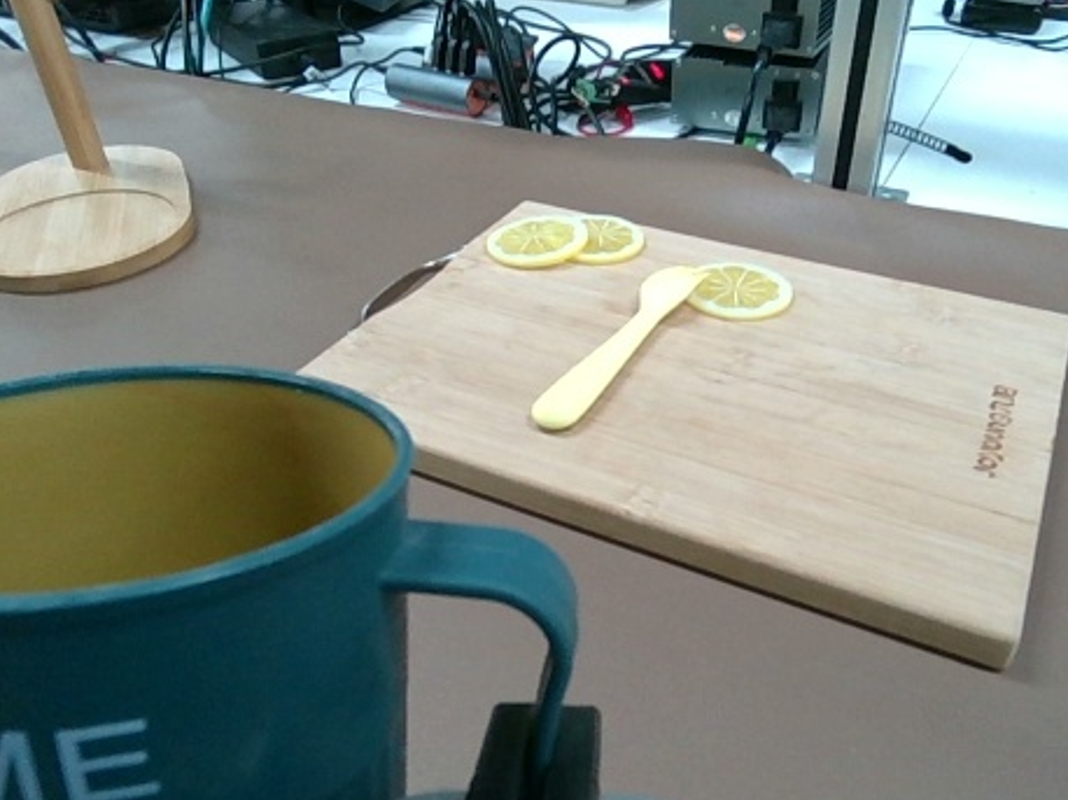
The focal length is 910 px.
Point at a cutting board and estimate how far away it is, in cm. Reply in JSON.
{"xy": [840, 453], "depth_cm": 38.1}
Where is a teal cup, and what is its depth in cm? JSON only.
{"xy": [22, 761], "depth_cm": 9.1}
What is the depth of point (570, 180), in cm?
64.0
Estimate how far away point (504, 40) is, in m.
0.78
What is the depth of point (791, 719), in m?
0.30
